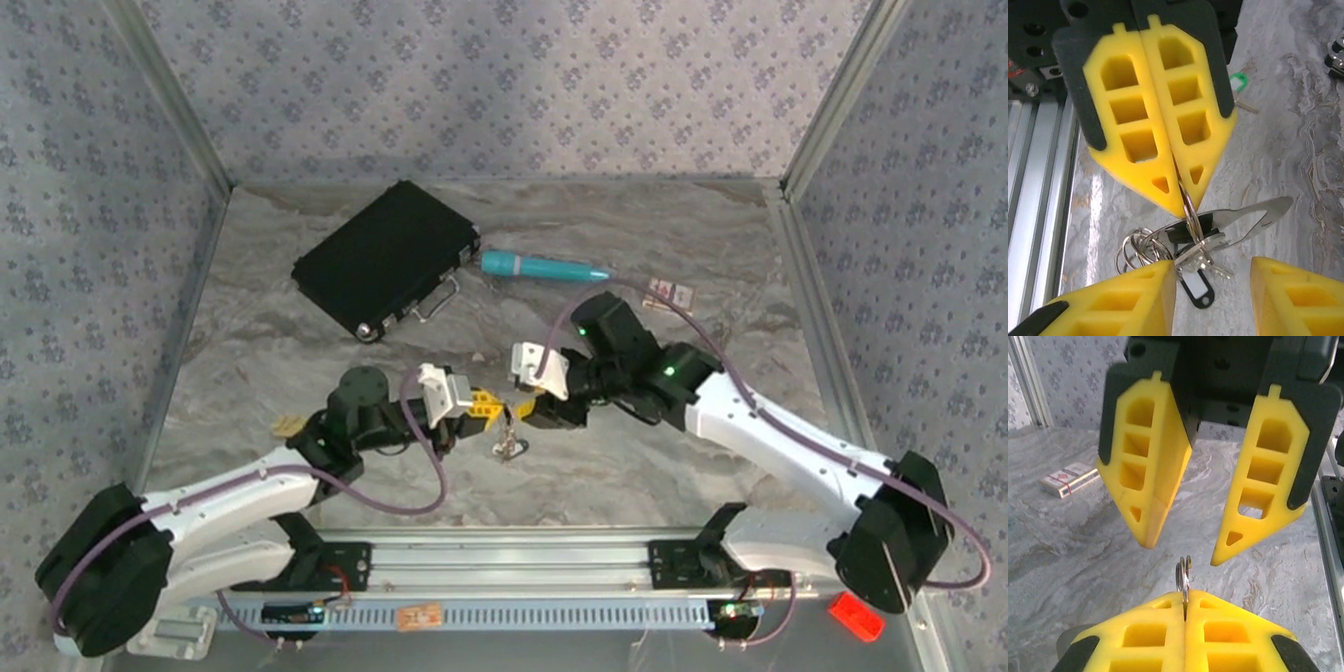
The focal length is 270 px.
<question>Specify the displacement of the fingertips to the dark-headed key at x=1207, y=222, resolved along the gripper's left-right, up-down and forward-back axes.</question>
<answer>Left: 0 in, up: 0 in, forward: 1 in.</answer>
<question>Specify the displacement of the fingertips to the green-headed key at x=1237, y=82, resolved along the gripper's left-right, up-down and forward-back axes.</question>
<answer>Right: 1 in, up: 1 in, forward: 12 in.</answer>
